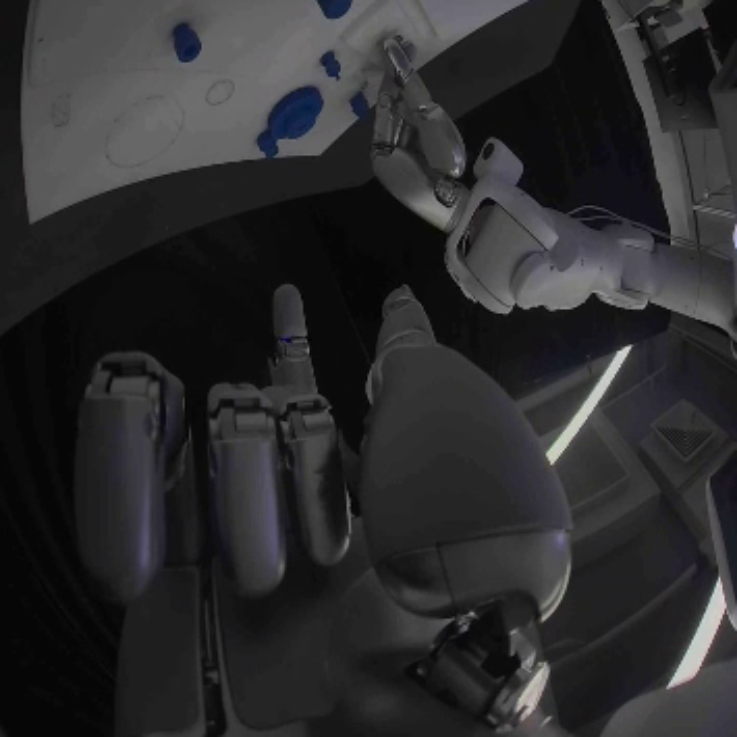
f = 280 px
What is the distance between the camera and the surface at x=297, y=79?
(A) 11.4 cm
(B) 19.6 cm
(B) 19.6 cm
does the surface at x=314, y=169 sit further than 70 cm away from the lens
(A) No
(B) Yes
(A) No
At what distance from the camera does the surface at x=266, y=129 appear?
(A) 24.1 cm
(B) 36.8 cm
(C) 56.1 cm
(A) 24.1 cm
